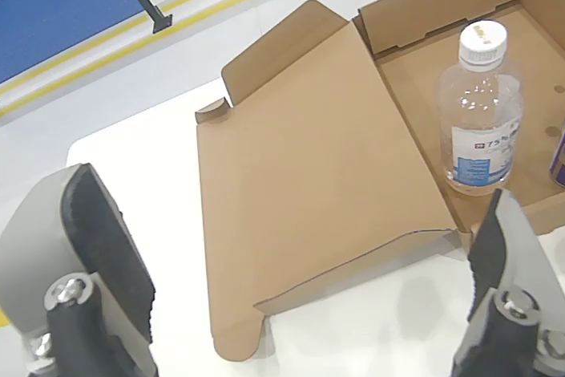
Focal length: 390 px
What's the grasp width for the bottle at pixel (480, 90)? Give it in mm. 60 mm
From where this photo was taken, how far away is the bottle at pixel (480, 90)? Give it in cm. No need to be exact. 28 cm
